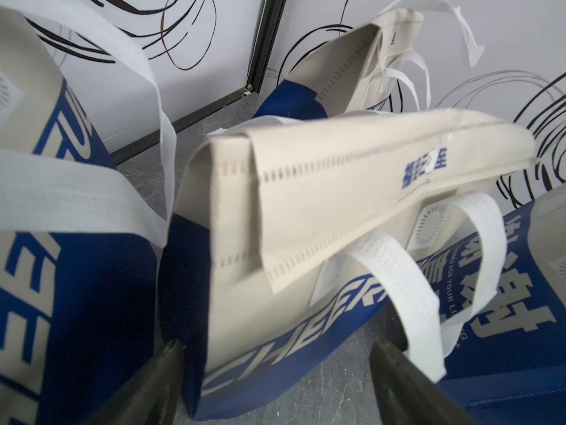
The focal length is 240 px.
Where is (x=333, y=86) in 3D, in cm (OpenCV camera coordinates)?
(4.6, -10.8, 22.1)

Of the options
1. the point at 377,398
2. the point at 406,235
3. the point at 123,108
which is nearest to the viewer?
the point at 377,398

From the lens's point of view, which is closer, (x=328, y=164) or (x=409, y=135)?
(x=328, y=164)

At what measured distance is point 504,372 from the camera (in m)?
0.215

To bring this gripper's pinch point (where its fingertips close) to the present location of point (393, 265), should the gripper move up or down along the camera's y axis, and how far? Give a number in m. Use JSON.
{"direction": "up", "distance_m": 0.033}

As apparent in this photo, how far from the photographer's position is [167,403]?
0.080 metres

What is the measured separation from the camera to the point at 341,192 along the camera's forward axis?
0.226ft

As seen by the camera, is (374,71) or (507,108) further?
(507,108)

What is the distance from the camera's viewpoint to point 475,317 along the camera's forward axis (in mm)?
247

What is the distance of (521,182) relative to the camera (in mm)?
494

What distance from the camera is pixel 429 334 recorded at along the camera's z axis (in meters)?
0.090

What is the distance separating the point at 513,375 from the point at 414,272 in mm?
227

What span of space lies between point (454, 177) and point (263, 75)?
23.07 inches

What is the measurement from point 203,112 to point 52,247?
0.441m

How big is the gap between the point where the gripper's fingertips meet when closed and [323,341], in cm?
6.9

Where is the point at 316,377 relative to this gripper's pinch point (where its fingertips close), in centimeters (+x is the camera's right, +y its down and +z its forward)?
(4.2, 12.9, 18.2)

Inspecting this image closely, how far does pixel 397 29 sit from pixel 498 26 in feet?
0.968

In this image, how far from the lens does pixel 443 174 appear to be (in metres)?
0.127

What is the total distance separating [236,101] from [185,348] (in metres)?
0.554

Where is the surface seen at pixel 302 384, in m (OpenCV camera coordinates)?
(0.022, 0.182, 0.266)

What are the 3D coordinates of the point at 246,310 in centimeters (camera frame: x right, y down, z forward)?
(-1.2, 3.0, 7.6)

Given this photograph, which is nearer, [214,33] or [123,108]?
[123,108]

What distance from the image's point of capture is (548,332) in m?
0.195

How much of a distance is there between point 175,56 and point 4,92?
35.3 cm

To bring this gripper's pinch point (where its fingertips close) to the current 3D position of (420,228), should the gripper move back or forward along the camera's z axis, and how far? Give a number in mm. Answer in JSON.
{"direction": "forward", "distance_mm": 50}

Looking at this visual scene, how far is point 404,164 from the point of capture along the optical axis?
92 millimetres

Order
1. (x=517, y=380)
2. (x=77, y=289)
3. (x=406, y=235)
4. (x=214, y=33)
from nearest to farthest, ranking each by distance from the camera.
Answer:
(x=77, y=289) < (x=406, y=235) < (x=517, y=380) < (x=214, y=33)
